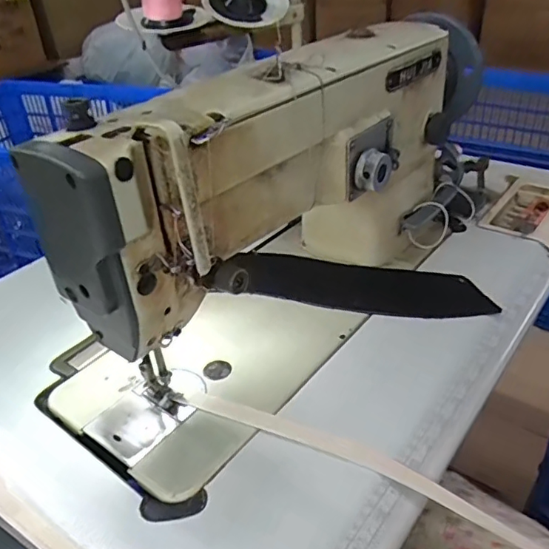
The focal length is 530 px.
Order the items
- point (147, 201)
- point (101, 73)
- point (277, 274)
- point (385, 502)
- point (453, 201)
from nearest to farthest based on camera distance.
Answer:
point (147, 201) < point (385, 502) < point (277, 274) < point (453, 201) < point (101, 73)

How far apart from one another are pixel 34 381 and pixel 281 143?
30.6 cm

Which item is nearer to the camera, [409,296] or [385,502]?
[385,502]

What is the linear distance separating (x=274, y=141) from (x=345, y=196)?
11.1cm

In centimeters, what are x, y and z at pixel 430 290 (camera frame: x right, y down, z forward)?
(16.1, 1.6, 54.7)

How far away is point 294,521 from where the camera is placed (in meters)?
0.354

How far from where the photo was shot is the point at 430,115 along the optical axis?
1.828 ft

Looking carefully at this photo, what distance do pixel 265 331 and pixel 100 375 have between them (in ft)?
0.512

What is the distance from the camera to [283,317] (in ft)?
1.732

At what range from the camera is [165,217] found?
1.121 ft

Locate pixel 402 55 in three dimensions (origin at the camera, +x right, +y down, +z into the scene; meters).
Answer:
(0.117, -0.199, 0.482)

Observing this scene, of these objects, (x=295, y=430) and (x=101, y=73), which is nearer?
(x=295, y=430)

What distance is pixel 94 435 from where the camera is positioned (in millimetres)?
422

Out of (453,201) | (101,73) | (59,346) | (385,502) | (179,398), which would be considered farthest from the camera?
(101,73)

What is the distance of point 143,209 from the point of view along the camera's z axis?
1.057ft

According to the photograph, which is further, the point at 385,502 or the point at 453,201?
the point at 453,201

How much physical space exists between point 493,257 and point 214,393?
0.346 meters

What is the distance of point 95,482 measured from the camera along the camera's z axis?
1.262ft

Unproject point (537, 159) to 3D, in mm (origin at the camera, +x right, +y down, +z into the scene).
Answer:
(690, -302, 1389)

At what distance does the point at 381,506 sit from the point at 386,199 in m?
0.327

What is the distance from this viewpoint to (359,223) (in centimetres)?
57.1

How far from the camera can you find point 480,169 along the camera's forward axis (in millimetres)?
693

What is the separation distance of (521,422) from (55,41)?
2207mm
